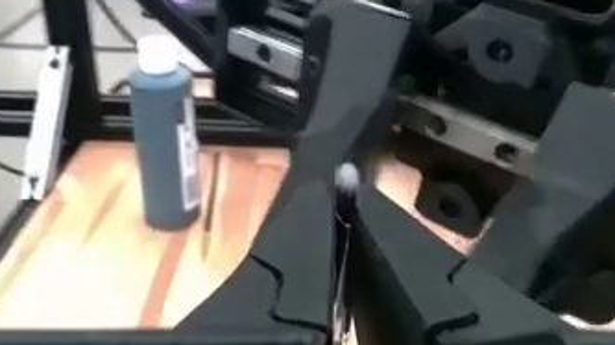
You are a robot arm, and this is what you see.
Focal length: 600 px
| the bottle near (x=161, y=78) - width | 5 cm |
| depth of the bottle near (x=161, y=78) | 46 cm |
